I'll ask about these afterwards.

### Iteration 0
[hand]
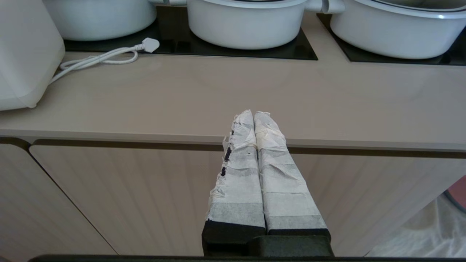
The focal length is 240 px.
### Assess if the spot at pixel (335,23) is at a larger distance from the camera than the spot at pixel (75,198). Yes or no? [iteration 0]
yes


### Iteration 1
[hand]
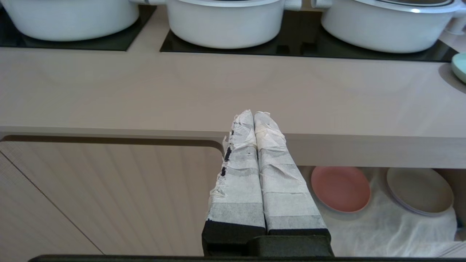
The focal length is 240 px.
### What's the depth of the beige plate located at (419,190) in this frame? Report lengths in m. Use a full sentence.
The beige plate located at (419,190) is at a depth of 0.793 metres.

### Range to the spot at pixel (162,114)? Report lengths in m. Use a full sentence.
The spot at pixel (162,114) lies at roughly 0.421 metres from the camera.

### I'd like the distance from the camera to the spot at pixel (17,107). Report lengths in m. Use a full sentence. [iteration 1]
From the look of it, the spot at pixel (17,107) is 0.424 metres from the camera.


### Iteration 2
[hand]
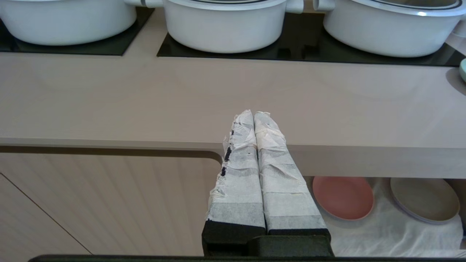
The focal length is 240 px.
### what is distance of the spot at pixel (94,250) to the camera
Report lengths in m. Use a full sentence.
The camera is separated from the spot at pixel (94,250) by 0.704 metres.


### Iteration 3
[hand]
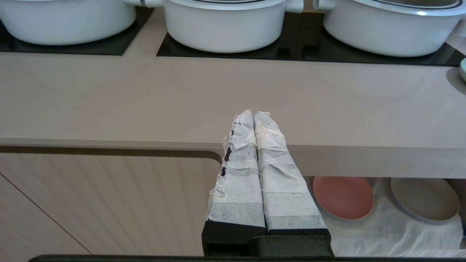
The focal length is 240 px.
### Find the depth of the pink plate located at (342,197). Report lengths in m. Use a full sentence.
In this image, the depth of the pink plate located at (342,197) is roughly 0.781 metres.

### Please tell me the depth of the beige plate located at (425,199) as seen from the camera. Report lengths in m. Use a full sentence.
The beige plate located at (425,199) appears at a camera distance of 0.767 metres.

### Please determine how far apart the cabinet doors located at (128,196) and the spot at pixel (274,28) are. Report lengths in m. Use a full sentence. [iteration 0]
The cabinet doors located at (128,196) and the spot at pixel (274,28) sit about 0.513 metres from each other.

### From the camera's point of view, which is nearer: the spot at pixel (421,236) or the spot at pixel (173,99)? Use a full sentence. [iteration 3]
Between the spot at pixel (173,99) and the spot at pixel (421,236), the nearer to the camera turns out to be the spot at pixel (173,99).

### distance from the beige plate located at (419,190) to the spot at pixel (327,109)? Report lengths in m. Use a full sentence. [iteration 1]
As the crow flies, the beige plate located at (419,190) to the spot at pixel (327,109) is 0.608 metres.

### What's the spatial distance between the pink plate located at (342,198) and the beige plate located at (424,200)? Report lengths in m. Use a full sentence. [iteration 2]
The beige plate located at (424,200) lies at a distance from the pink plate located at (342,198) of about 0.260 metres.

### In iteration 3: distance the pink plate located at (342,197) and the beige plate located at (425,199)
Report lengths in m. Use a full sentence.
The estimated distance from the beige plate located at (425,199) to the pink plate located at (342,197) is 0.263 metres.

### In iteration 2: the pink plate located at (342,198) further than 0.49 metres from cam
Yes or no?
yes

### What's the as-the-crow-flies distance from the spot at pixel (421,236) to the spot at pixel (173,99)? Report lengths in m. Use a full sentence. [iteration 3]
The spot at pixel (421,236) and the spot at pixel (173,99) are 0.824 metres apart.

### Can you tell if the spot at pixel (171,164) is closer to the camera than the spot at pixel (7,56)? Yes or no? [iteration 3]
yes

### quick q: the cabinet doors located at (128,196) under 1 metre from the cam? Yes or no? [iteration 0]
yes

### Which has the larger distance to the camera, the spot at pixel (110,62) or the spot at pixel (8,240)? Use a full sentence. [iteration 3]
Between the spot at pixel (110,62) and the spot at pixel (8,240), the one lying at greater depth is the spot at pixel (8,240).

